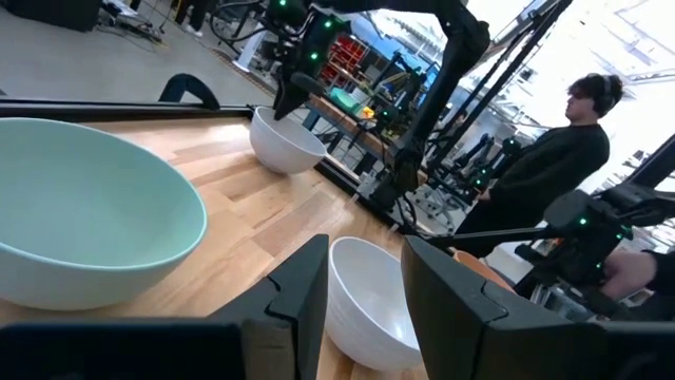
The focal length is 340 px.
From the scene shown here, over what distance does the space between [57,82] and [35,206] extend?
248.6 cm

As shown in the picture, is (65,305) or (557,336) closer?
(557,336)

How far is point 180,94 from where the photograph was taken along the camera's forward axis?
2.046 feet

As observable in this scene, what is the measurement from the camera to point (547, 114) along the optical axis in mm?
3964

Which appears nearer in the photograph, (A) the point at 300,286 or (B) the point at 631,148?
(A) the point at 300,286

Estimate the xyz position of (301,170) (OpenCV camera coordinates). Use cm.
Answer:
(-7.1, -4.1, 62.5)

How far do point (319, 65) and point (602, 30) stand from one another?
4.450m

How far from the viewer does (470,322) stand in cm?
6.4

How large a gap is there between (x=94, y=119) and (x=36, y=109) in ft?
0.224

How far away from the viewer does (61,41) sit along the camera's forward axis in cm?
258.3

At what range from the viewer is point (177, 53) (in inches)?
161.24

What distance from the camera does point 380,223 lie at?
0.735 m

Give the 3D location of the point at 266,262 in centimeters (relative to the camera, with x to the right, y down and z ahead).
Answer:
(-8.4, 7.9, 39.0)

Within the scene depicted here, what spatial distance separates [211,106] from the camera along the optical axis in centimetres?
63.4

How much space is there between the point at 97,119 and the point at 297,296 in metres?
0.463

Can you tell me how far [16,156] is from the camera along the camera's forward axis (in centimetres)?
23.3

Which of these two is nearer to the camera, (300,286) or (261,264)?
(300,286)

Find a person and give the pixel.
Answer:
(558, 158)
